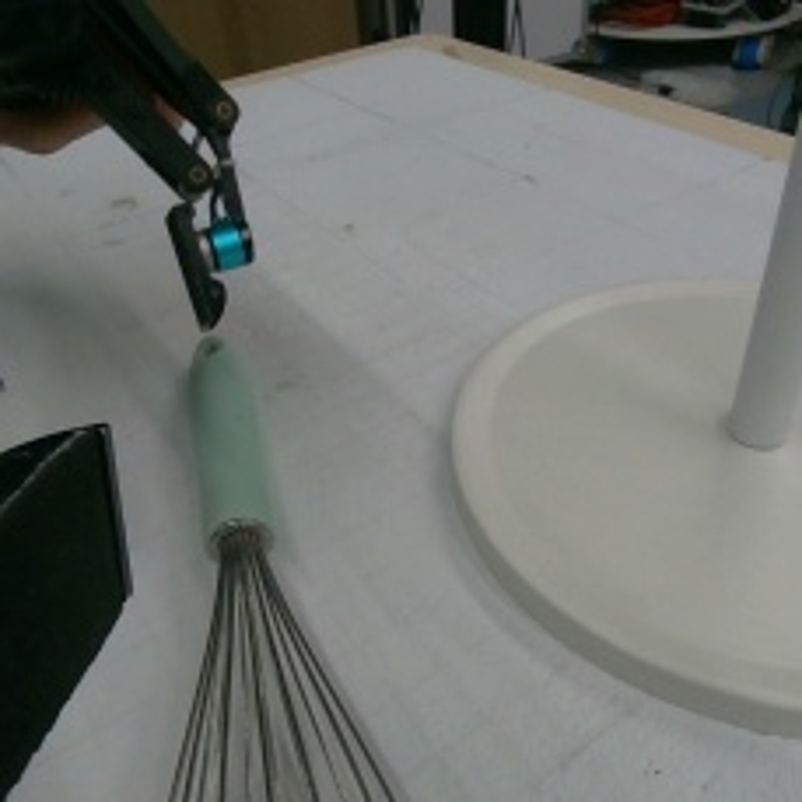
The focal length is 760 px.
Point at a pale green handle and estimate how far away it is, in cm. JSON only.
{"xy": [225, 411], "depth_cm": 26.9}
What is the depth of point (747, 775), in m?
0.181
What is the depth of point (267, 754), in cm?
19.4
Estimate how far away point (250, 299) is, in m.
0.374
